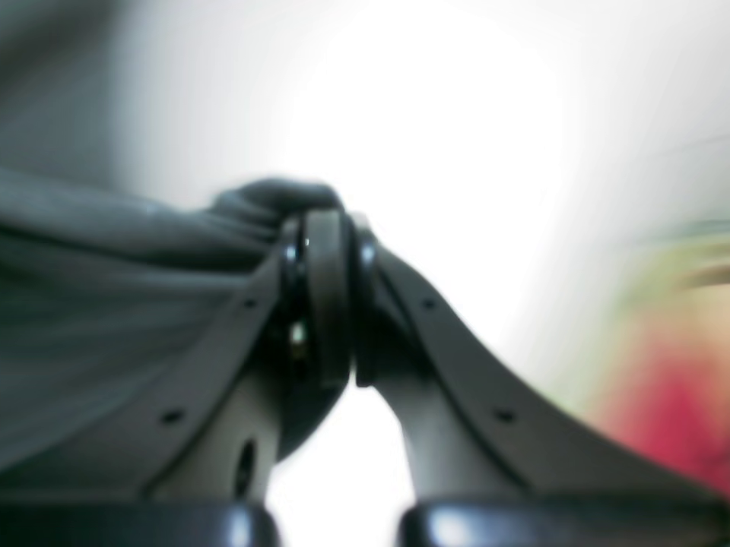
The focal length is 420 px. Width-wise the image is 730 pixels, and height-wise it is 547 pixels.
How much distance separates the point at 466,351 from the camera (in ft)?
0.235

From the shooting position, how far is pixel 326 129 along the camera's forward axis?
224 millimetres

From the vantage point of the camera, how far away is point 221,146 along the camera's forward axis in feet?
0.630

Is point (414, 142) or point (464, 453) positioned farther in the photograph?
point (414, 142)

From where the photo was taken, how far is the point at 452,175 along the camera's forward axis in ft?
0.909

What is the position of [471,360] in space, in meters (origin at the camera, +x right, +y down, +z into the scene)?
(0.017, 0.014, 0.070)

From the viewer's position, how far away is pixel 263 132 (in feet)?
0.671

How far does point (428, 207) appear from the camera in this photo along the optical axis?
0.267 meters

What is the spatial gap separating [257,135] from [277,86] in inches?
1.13

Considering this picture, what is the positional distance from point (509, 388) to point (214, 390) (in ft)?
0.146

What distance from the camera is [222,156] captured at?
192 mm

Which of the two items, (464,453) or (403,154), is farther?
(403,154)

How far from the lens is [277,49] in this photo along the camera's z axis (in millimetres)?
208

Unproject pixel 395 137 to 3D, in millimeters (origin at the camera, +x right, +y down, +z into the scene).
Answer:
(18, -82, 250)

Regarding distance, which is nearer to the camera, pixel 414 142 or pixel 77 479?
pixel 77 479

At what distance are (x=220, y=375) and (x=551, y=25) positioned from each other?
368 millimetres

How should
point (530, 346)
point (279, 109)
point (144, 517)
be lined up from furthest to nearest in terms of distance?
point (530, 346) > point (279, 109) > point (144, 517)

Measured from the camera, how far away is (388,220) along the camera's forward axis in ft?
0.812

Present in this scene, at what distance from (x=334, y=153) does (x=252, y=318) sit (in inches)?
6.47

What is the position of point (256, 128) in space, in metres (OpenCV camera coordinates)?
(-0.054, -0.072, 0.202)

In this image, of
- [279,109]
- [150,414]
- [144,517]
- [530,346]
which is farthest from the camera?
[530,346]

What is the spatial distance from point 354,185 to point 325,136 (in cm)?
3.1

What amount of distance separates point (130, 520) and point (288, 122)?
20.4cm
